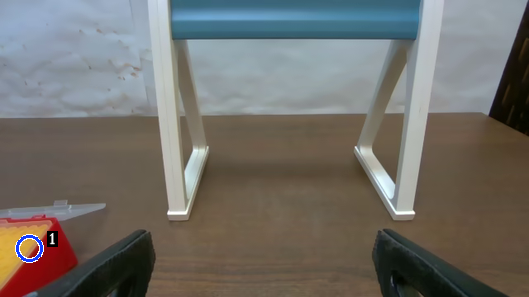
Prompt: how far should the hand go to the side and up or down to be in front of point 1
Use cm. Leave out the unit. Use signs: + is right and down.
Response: -20.3, +10.8

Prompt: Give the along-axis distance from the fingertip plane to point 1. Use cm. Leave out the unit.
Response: 8.9

